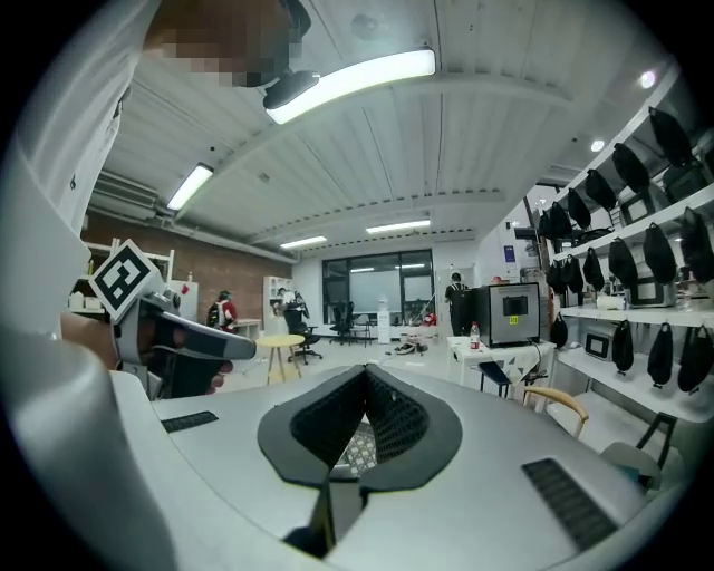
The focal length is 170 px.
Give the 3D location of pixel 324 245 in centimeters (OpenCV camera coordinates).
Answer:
(-126.6, -120.0, 515.7)

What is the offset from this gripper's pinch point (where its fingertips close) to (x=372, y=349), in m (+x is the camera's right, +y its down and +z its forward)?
(0.182, 1.437, 3.559)

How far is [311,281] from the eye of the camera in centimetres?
518.4

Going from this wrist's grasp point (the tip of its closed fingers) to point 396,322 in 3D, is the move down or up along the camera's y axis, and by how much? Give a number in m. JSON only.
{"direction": "down", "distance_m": 1.024}

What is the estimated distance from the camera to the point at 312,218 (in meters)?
3.25

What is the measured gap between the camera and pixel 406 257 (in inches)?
181.27

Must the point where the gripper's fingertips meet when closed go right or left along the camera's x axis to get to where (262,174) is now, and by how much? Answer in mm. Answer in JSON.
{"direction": "left", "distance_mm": 1402}

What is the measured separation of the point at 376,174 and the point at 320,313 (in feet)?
13.40

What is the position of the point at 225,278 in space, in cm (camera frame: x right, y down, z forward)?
(-325.6, -13.4, 331.5)

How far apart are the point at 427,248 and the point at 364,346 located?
3.04 meters

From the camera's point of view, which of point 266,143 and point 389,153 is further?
point 389,153

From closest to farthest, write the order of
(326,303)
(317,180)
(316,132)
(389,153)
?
(316,132)
(389,153)
(317,180)
(326,303)

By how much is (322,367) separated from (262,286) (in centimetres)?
304.7

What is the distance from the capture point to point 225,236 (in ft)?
10.98

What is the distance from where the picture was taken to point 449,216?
3.25 m

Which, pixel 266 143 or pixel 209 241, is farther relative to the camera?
pixel 209 241

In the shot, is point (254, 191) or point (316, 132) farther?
point (254, 191)

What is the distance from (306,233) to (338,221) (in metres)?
1.33

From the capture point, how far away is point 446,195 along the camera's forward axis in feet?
8.15

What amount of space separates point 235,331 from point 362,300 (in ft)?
11.07

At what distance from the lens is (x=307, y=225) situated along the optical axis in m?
3.29

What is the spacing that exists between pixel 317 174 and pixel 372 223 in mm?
1799

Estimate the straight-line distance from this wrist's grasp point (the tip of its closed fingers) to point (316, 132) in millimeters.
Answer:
2144

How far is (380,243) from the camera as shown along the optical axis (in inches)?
185.98

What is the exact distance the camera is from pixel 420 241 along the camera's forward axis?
4.38m

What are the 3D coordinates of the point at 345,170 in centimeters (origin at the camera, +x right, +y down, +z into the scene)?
(-25.6, -153.5, 201.0)

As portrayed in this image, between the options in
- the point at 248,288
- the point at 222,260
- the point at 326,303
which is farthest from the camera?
the point at 326,303
